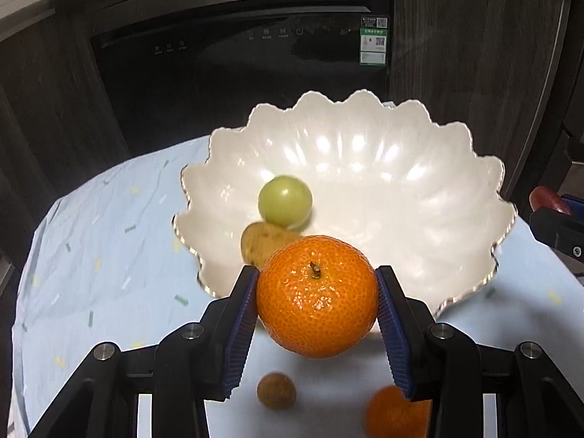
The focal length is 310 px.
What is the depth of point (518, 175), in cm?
59.3
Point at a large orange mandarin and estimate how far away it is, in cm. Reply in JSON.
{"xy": [315, 289], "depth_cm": 9.4}
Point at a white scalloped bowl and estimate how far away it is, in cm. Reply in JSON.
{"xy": [399, 185], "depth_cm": 31.9}
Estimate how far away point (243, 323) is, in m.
0.08
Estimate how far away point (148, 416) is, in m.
0.16
